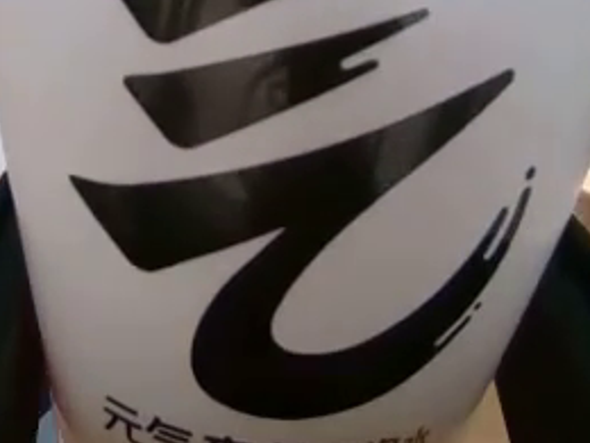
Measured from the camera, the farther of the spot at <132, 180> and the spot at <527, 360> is the spot at <527, 360>.
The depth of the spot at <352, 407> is three inches.
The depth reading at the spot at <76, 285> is three inches.
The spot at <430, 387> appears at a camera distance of three inches.
